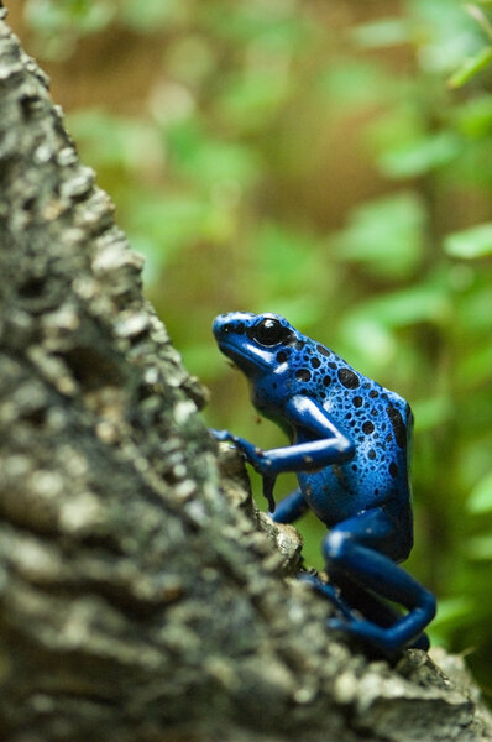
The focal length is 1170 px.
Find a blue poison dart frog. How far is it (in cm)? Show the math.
Pixel: (335, 473)
Edge pixels: (268, 314), (412, 646)
Size in pixels = sqrt((412 - 268)^2 + (646 - 314)^2) = 362 px
Actual size ≈ 4.6 cm
Distance = focal length * actual size / size in pixels = 1170 * 4.6 / 362 = 14.9 cm
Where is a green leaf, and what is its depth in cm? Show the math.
Pixel: (385, 235)
Edge pixels: (338, 257), (424, 215)
Size in pixels = sqrt((424 - 338)^2 + (257 - 215)^2) = 96 px
Actual size ≈ 2.3 cm
Distance = focal length * actual size / size in pixels = 1170 * 2.3 / 96 = 28.0 cm
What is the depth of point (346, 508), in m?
0.149
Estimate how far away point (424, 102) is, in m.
0.263
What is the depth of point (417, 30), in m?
0.233
